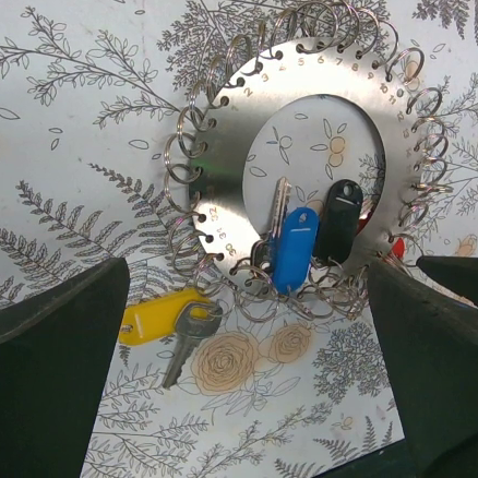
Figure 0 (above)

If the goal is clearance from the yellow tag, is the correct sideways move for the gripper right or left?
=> Right.
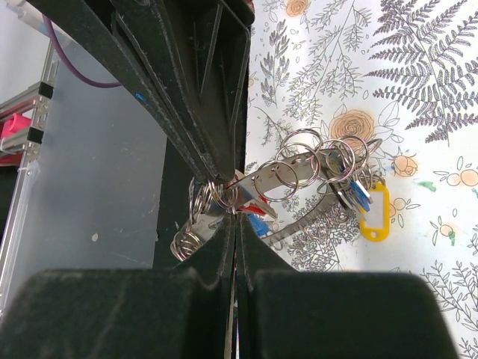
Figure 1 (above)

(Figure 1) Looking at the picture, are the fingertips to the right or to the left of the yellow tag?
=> Left.
